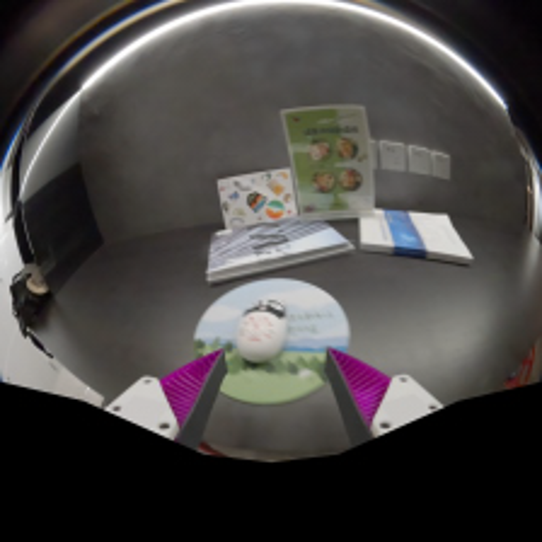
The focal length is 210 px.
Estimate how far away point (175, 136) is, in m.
0.522
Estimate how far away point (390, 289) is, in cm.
32.0
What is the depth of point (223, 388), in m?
0.218
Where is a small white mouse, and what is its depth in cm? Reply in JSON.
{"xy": [262, 327], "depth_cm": 24.8}
